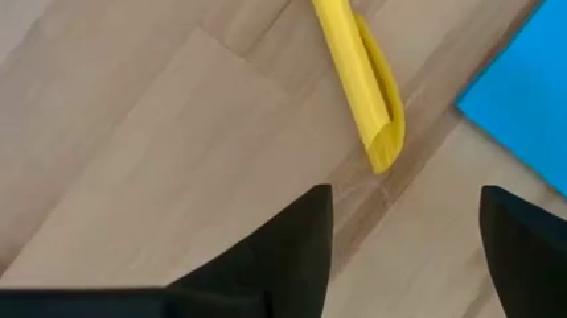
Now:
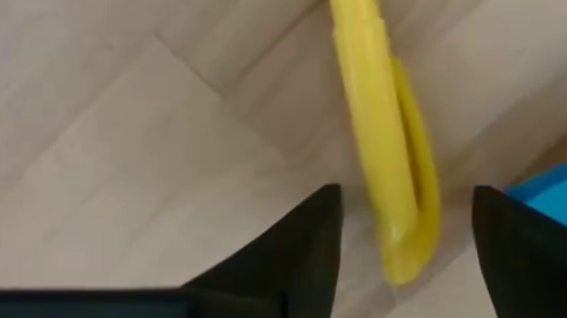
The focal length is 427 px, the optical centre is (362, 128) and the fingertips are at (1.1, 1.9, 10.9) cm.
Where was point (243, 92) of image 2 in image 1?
[258, 54]
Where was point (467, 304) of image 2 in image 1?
[444, 198]
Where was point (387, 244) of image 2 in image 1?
[368, 142]
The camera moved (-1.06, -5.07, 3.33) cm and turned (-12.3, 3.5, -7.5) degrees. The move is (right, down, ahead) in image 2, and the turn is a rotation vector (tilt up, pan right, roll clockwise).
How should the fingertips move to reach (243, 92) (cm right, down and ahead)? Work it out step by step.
Same point in image 1: (258, 54)
Lens distortion: small
Without the rotation = (258, 54) rotated by (12.3, -3.5, 7.5) degrees = (240, -64)
Shift in y = -64 − 92 = -156 px
Pixels from centre = -64 − 128 = -192 px
Depth = (focal length × move down − pixels from centre × move ahead) / shift = (427 × (-5.07) − (-192) × 3.33) / (-156) = (-2164.89 − (-639.36)) / (-156) = -1525.53 / (-156) = 9.8 cm
Right of the camera = (x − centre x) × depth / focal length = (243 − 362) × 9.8 / 427 = -2.7 cm
Down from the camera = (y − centre y) × depth / focal length = (92 − 128) × 9.8 / 427 = -0.8 cm
From the fingertips = (right, down, depth) − fingertips = (-2.7, -0.8, 9.8) − (1.1, 1.9, 10.9) = (-3.8, -2.7, -1.1) cm
If I closed now, would that point be between the fingertips? no
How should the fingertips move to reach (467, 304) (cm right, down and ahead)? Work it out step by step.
Same point in image 1: (444, 198)
Lens distortion: small
Without the rotation = (444, 198) rotated by (12.3, -3.5, 7.5) degrees = (413, 114)
Shift in y = 114 − 304 = -190 px
Pixels from centre = 114 − 128 = -14 px
Depth = (focal length × move down − pixels from centre × move ahead) / shift = (427 × (-5.07) − (-14) × 3.33) / (-190) = (-2164.89 − (-46.62)) / (-190) = -2118.27 / (-190) = 11.1 cm
Right of the camera = (x − centre x) × depth / focal length = (467 − 362) × 11.1 / 427 = 2.7 cm
Down from the camera = (y − centre y) × depth / focal length = (304 − 128) × 11.1 / 427 = 4.6 cm
From the fingertips = (right, down, depth) − fingertips = (2.7, 4.6, 11.1) − (1.1, 1.9, 10.9) = (1.6, 2.7, 0.2) cm
If I closed now, would that point be between the fingertips? no
